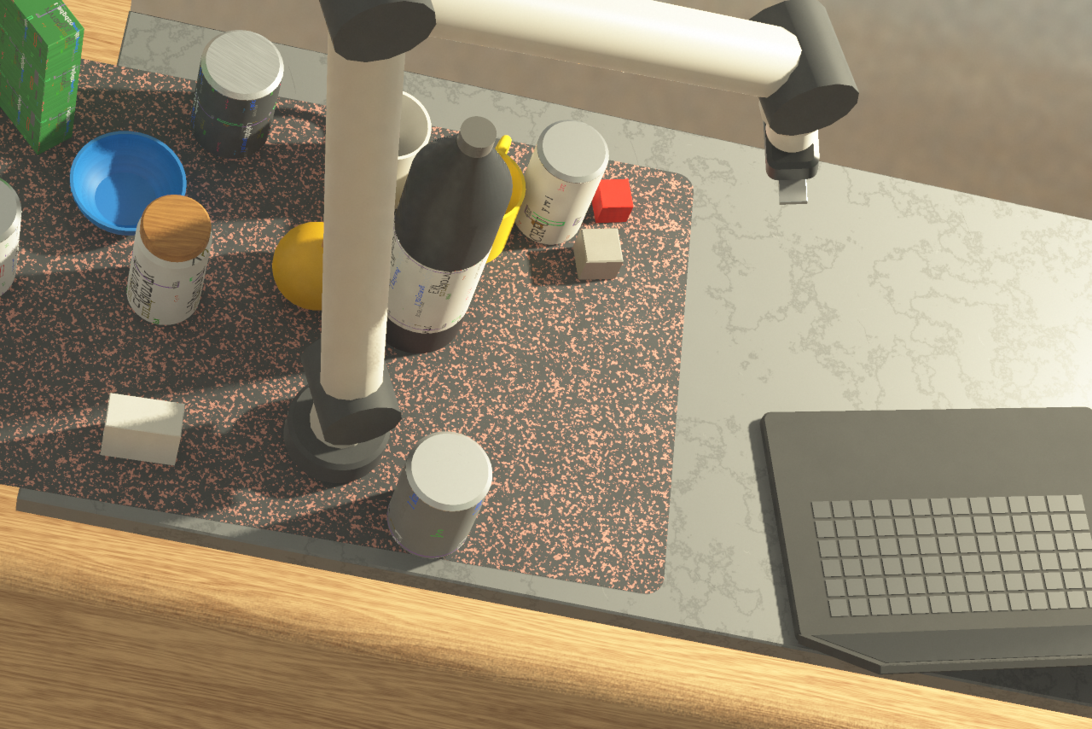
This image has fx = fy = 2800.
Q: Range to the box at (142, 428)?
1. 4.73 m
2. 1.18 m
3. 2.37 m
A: 3
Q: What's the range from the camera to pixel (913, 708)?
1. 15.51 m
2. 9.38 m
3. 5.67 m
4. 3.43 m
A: 4
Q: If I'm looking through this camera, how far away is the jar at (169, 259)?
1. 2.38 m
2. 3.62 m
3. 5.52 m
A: 1
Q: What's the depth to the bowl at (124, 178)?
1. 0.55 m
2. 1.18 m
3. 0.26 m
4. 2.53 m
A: 4
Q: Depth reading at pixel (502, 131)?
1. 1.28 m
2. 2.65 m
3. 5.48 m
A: 2
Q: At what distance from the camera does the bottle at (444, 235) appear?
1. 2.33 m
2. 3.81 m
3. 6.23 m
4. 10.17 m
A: 1
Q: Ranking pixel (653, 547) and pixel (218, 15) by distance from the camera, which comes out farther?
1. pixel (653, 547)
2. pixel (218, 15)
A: 2
